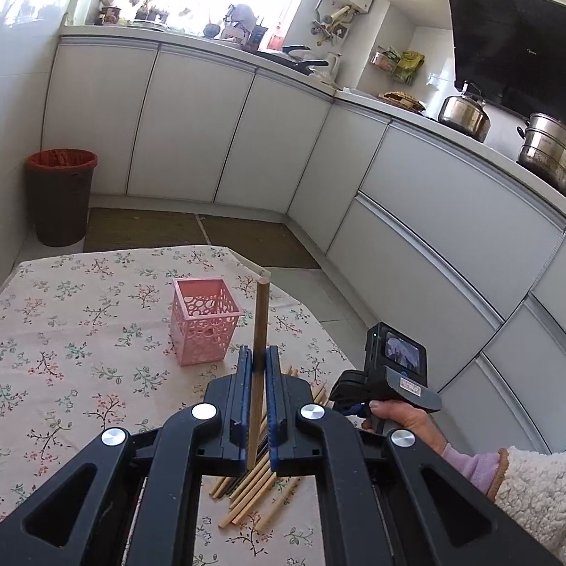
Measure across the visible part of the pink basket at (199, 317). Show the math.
True size ≈ 11.7 cm
Edges: (206, 278), (206, 362)
Apparent size = 362 - 278 = 84 px
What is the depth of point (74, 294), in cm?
40.1
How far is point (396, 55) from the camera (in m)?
1.130
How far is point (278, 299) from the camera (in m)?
0.577
